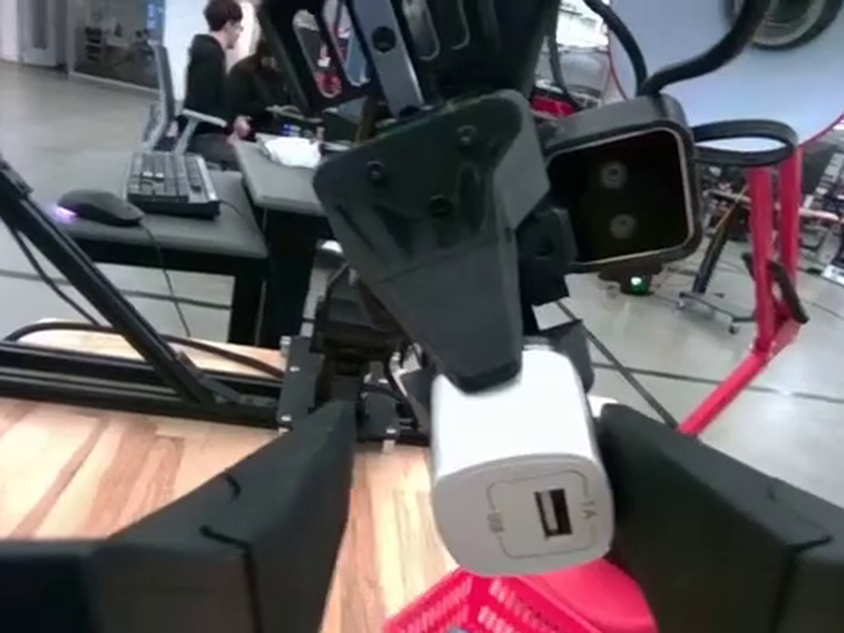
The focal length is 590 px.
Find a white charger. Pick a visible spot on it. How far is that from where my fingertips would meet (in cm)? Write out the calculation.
Where the fingertips would meet: at (480, 426), depth: about 10.9 cm
White charger: at (513, 457), depth: about 9.4 cm
Ahead = object depth - fingertip depth = 9.4 - 10.9 = -1.5 cm
Right of the fingertips: about 0.4 cm
Down from the fingertips: about 0.3 cm
Straight-line distance = sqrt(ahead^2 + right^2 + down^2) = sqrt((-1.5)^2 + 0.4^2 + 0.3^2) = 1.6 cm
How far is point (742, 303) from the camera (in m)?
4.94
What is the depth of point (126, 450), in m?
0.52
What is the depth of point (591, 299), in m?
4.57
